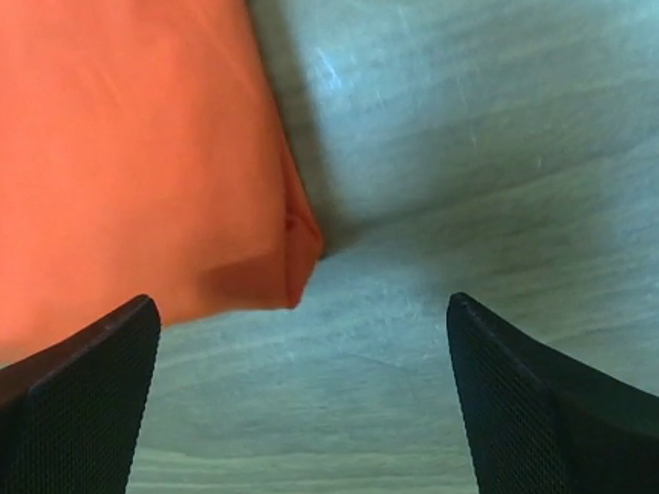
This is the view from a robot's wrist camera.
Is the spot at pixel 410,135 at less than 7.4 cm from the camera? no
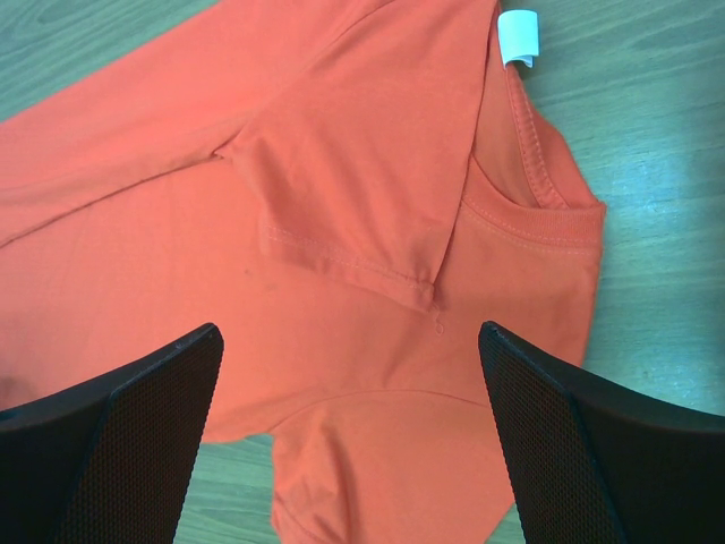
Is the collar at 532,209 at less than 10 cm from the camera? no
